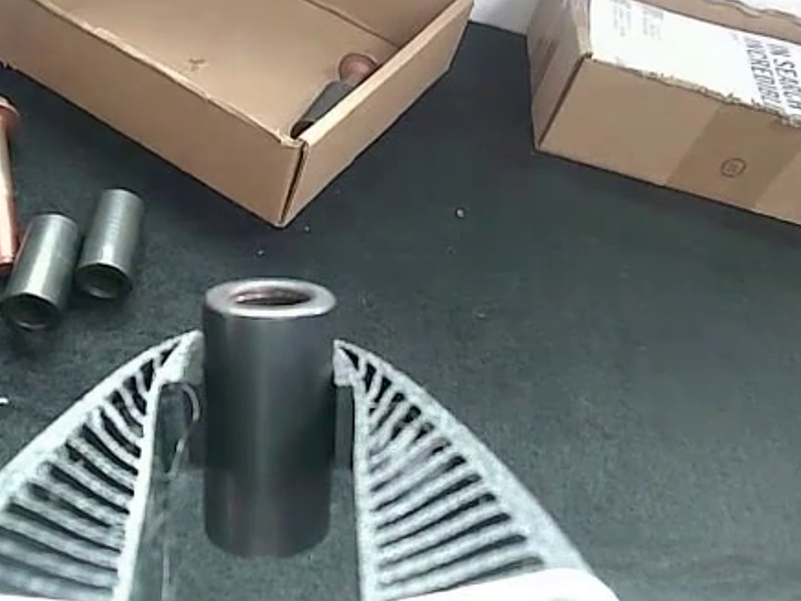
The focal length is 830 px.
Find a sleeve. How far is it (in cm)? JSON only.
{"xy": [269, 425], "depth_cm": 11.7}
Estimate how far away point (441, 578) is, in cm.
8.5
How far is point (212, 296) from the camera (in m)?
0.12
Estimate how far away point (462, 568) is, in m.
0.09
